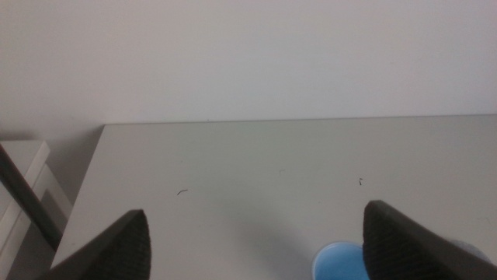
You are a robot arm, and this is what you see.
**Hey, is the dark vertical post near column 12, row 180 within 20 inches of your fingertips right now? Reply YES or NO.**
YES

